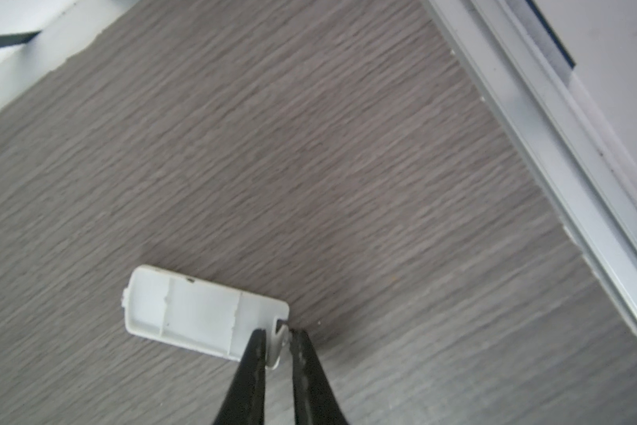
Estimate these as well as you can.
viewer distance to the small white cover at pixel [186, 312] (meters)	0.101
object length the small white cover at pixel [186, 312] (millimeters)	64
